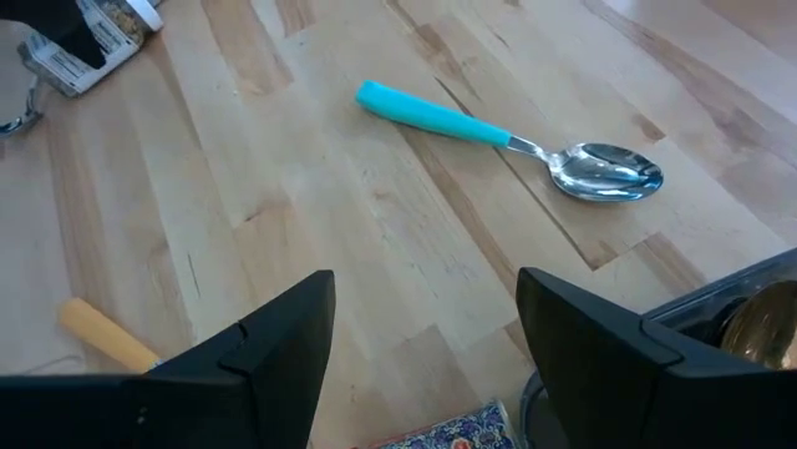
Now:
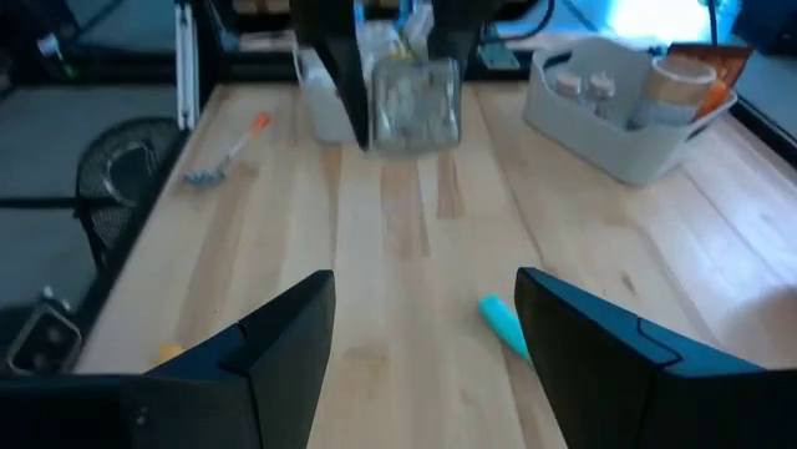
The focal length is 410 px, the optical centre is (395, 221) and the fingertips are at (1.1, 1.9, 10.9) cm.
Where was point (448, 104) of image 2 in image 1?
out of view
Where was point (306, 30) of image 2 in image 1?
out of view
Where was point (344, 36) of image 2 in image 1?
out of view
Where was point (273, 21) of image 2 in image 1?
out of view
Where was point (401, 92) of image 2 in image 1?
out of view
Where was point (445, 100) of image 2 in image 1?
out of view
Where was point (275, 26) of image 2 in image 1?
out of view
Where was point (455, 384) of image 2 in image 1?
[364, 189]
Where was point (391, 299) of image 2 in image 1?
[270, 143]
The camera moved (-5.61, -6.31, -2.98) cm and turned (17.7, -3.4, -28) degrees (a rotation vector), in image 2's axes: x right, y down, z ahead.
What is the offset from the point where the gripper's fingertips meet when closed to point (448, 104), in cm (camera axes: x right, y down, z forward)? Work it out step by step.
Same point in image 1: out of view, so can't triangulate
Depth by eye ≈ 19.1 cm
Right of the camera = (x - centre x) · depth / focal length = (448 - 395) · 19.1 / 410 = 2.5 cm
Down from the camera = (y - centre y) · depth / focal length = (104 - 221) · 19.1 / 410 = -5.5 cm
Offset = (right, down, depth) - fingertips = (2.5, -5.5, 19.1) - (1.1, 1.9, 10.9) = (1.4, -7.4, 8.2) cm
Between the fingers? no
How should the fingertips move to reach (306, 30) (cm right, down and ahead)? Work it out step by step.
Same point in image 1: out of view, so can't triangulate
Depth by eye ≈ 21.1 cm
Right of the camera = (x - centre x) · depth / focal length = (306 - 395) · 21.1 / 410 = -4.6 cm
Down from the camera = (y - centre y) · depth / focal length = (30 - 221) · 21.1 / 410 = -9.8 cm
Offset = (right, down, depth) - fingertips = (-4.6, -9.8, 21.1) - (1.1, 1.9, 10.9) = (-5.7, -11.7, 10.2) cm
Between the fingers? no
